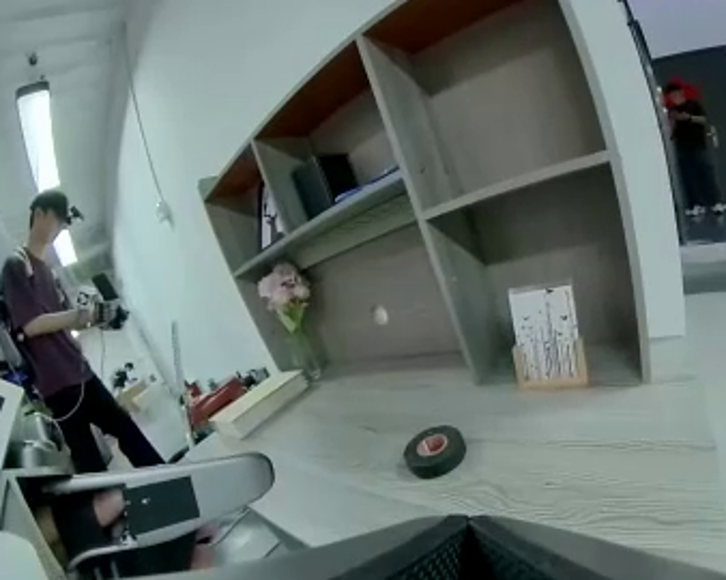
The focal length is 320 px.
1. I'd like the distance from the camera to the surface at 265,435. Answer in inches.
25.4 in
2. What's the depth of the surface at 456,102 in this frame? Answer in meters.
0.482 m
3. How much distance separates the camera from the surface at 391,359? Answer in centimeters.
75.9 cm
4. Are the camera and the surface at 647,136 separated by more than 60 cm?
nope
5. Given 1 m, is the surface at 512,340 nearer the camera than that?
yep
